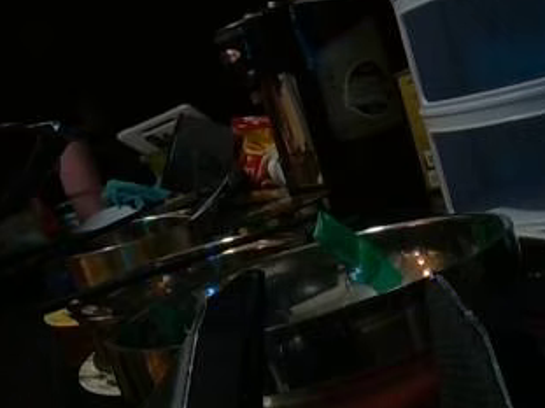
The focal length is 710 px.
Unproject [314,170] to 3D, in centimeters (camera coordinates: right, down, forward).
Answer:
(5.0, -4.1, 83.6)

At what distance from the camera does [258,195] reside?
1137 millimetres

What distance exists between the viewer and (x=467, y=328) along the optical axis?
0.300 feet

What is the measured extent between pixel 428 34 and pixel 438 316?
0.499m

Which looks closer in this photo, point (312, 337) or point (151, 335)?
point (312, 337)

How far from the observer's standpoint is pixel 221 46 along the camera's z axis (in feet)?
2.542

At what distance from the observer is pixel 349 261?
1.180 feet

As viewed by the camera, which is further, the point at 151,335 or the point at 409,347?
the point at 151,335

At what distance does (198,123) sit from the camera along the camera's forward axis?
1.212m

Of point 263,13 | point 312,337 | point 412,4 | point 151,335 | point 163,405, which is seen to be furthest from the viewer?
point 263,13

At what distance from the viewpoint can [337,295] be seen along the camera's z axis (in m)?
0.341

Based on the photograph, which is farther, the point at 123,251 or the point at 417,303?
the point at 123,251

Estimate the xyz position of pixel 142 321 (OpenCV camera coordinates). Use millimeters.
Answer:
(-58, 52, 318)

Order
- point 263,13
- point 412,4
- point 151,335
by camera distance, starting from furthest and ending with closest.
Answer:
point 263,13 → point 412,4 → point 151,335

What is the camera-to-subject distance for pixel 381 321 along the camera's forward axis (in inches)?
8.37

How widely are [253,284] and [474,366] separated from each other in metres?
0.031

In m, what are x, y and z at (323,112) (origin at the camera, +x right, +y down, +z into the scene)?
(0.058, -0.106, 0.807)

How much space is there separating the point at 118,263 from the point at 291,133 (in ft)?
0.938

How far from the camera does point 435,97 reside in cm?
58.3

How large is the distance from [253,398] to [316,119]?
743 millimetres

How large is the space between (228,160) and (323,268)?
0.860 metres

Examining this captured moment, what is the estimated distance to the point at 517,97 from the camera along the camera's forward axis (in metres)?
0.486
